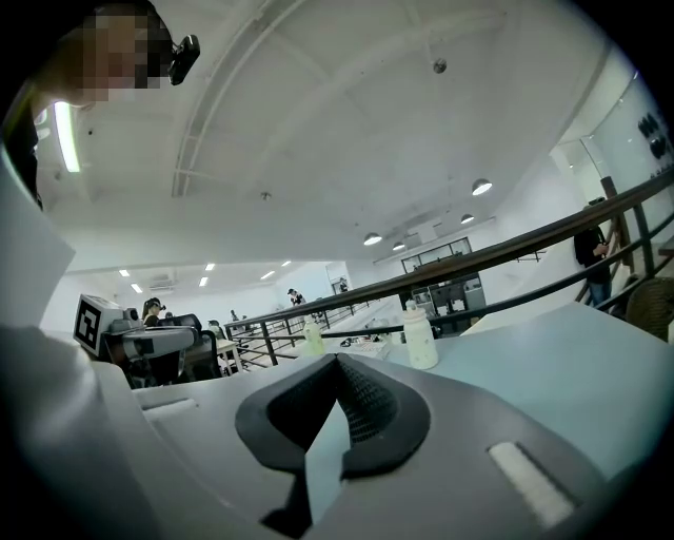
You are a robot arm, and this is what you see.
Input: please estimate depth for the spot at (342, 131)
A) 12.04 metres
B) 3.90 metres
C) 6.85 metres
D) 2.22 metres
Output: D)
Input: Find the real distance, not the image one, between the spot at (326, 191) and the spot at (304, 225).
A) 1.76 metres
B) 0.82 metres
C) 1.20 metres
Output: C)
Input: Quick one: depth of the spot at (351, 323)?
A) 1.30 metres
B) 2.51 metres
C) 9.32 metres
D) 4.84 metres
Output: D)
